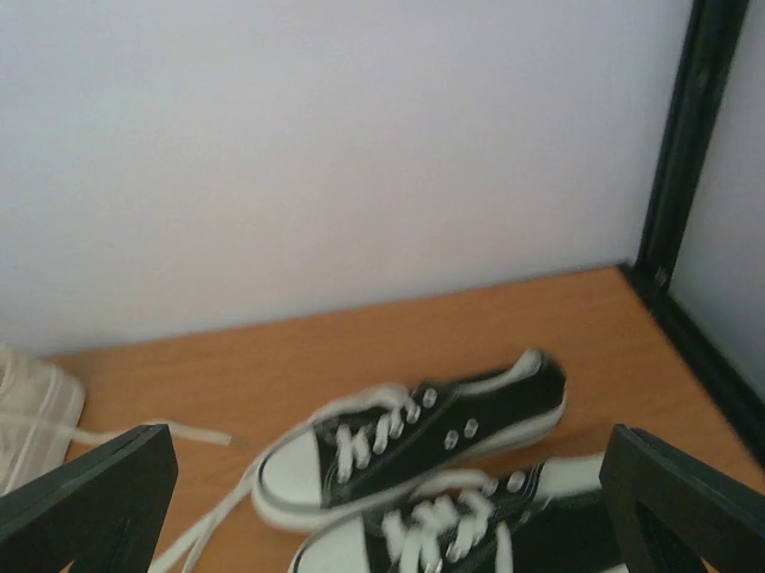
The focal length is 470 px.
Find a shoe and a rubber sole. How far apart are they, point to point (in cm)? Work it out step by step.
Shoe: at (375, 442), depth ≈ 35.0 cm
Rubber sole: at (527, 432), depth ≈ 35.5 cm
Difference in the image plane ≈ 11.5 cm
Depth difference = 35.5 - 35.0 = 0.5 cm
Total distance = √(difference in the image plane² + depth difference²) = √(11.5² + 0.5²) = 11.5 cm
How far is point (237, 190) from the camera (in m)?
0.447
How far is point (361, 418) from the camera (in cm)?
37.2
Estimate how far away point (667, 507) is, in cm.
7.3
